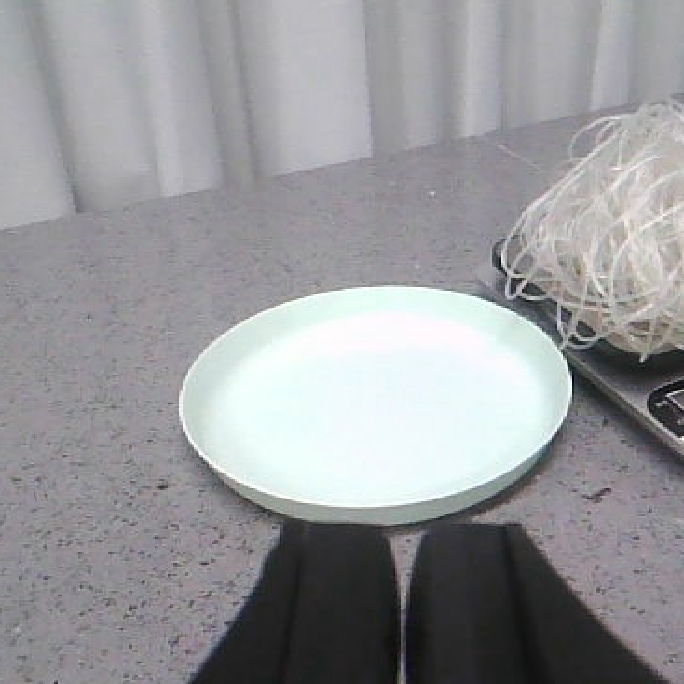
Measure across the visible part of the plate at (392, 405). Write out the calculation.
Actual span ≈ 18.0 cm
Edges: (179, 406), (567, 406)
Span in pixels = 567 − 179 = 388 px
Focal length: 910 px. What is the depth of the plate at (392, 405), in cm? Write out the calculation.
Depth = focal length × actual span ÷ span in pixels = 910 × 18.0 ÷ 388 = 42.2 cm
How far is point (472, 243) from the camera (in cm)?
60.9
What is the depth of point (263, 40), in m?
0.71
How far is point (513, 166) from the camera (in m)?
0.72
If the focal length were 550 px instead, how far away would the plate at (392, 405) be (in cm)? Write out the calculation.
Depth = focal length × actual span ÷ span in pixels = 550 × 18.0 ÷ 388 = 25.5 cm
